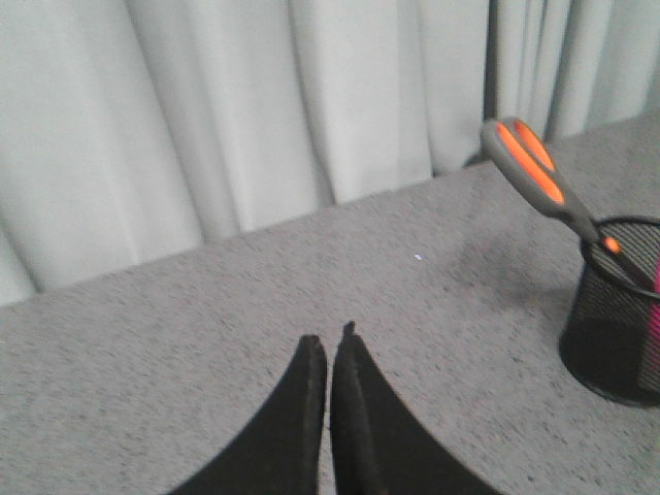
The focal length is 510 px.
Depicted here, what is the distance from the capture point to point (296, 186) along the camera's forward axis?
0.558m

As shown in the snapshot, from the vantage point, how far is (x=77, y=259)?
19.81 inches

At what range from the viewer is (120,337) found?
422 mm

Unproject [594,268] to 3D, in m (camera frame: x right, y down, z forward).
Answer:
(0.167, 0.026, 0.325)

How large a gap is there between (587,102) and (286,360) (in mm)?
538

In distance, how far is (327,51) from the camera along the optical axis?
0.494 metres

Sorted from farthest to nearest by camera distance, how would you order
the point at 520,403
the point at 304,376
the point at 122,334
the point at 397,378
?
the point at 122,334 > the point at 397,378 > the point at 520,403 > the point at 304,376

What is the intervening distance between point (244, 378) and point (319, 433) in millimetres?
322

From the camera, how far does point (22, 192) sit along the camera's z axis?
45.9 cm

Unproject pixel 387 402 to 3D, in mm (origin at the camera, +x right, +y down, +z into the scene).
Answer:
(9, 29, 83)

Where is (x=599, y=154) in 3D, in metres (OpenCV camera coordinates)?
(0.337, -0.091, 0.642)

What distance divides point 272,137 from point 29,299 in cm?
27.1

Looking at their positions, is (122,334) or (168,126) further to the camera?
(168,126)

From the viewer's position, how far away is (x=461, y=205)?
56.6 cm

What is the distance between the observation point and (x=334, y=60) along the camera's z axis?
0.499 m

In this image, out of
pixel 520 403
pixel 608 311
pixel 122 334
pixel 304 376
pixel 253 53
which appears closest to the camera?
pixel 304 376

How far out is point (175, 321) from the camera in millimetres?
435

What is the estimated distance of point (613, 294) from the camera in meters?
0.317

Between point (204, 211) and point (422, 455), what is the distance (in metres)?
0.495

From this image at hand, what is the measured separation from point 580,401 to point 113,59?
1.388 ft

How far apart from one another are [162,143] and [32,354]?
0.667ft

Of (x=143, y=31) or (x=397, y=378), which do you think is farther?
(x=143, y=31)
